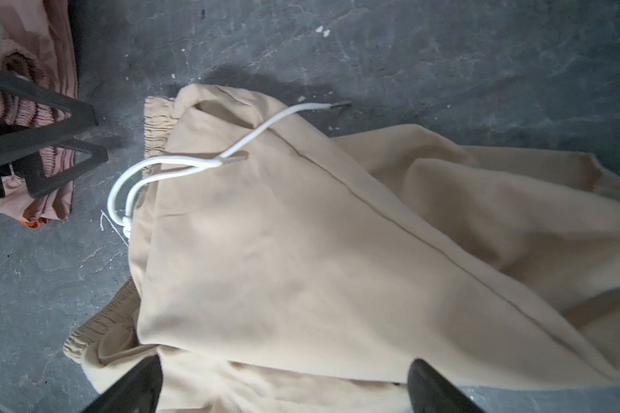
As the wrist camera sees it, which direction, left or right, brings the gripper toward contact with the white drawstring near 198,165?
Left
Coming at the white drawstring near 198,165 from the side nearest the gripper: is that from the right or left in the image?
Right
